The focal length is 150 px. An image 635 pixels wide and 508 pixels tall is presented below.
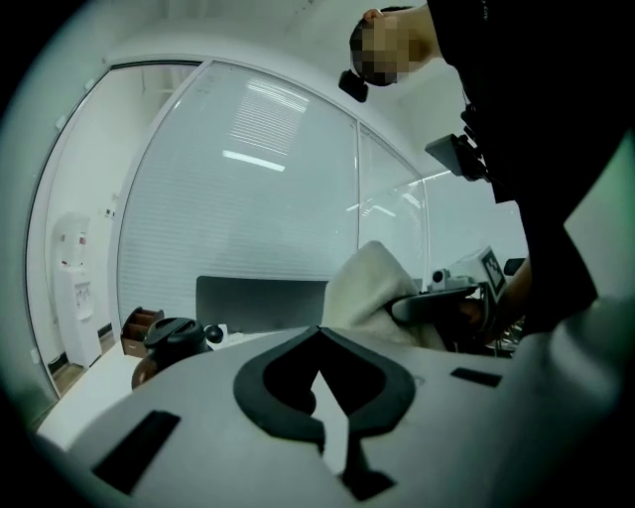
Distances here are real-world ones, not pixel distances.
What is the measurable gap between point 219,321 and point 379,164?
5.229 ft

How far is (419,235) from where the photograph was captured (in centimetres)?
150.5

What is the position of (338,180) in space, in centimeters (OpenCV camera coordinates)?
(13.7, -49.0, 91.5)

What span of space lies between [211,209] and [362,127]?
4.671 feet

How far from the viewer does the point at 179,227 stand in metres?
0.484

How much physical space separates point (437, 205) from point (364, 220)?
1.362 m

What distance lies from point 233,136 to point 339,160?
0.677 metres

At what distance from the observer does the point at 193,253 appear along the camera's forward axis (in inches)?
20.48

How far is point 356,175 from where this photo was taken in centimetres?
100.6

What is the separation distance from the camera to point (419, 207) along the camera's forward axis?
1.556 meters

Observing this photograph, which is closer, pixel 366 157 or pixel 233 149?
pixel 233 149

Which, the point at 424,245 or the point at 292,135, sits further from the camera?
the point at 424,245

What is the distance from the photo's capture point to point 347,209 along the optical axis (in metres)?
0.944

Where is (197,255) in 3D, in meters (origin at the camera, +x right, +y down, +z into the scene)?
(-0.502, 0.003, 0.529)

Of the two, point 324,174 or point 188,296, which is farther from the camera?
point 324,174

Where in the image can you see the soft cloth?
(372, 285)

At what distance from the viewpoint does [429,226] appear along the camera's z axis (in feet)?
5.380

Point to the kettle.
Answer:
(170, 342)

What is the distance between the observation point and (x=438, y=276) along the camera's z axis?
0.186 meters
